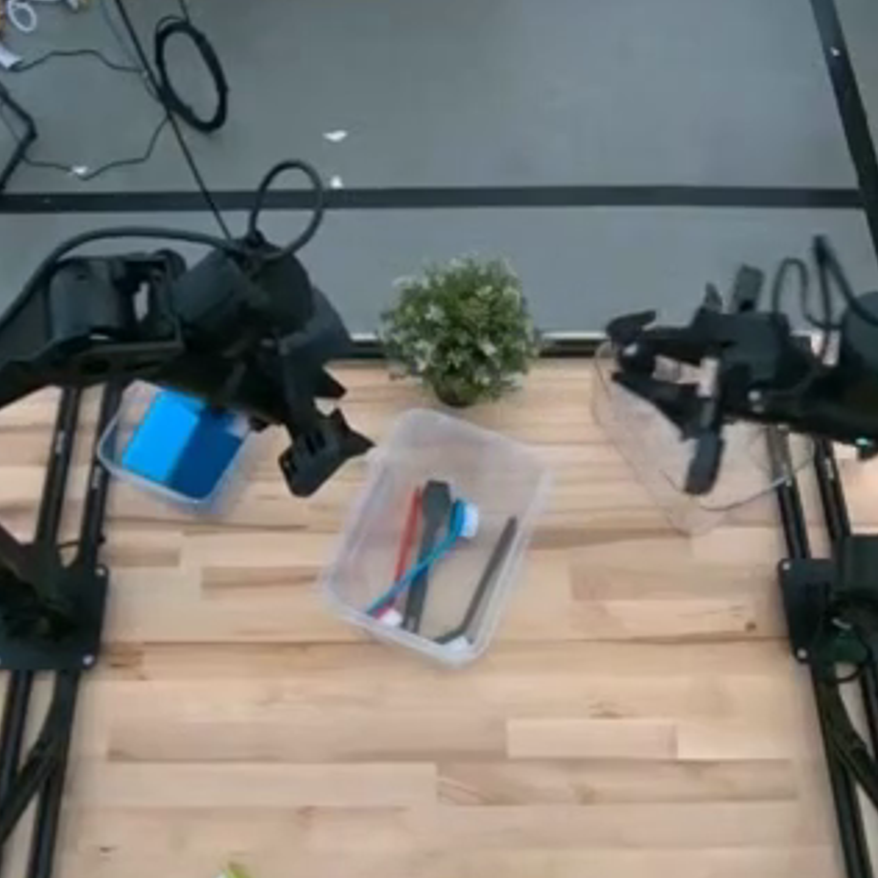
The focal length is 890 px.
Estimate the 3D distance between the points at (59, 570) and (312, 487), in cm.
42.7
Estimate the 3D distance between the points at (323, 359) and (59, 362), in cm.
18.3
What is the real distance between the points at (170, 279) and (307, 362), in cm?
11.5
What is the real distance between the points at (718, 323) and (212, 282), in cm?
38.5
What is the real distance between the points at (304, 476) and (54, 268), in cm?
21.4
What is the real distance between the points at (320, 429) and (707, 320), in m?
0.309
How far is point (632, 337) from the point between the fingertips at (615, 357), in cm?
2.0
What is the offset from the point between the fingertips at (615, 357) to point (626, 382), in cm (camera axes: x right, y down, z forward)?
0.6, 2.2, -1.2
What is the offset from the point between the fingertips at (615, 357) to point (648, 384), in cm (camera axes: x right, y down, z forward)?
2.2, 2.5, -2.3
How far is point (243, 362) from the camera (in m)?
0.634
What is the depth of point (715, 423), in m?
0.685
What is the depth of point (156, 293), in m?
0.573
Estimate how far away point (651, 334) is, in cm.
70.9
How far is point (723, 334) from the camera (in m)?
0.688
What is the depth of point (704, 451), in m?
0.655
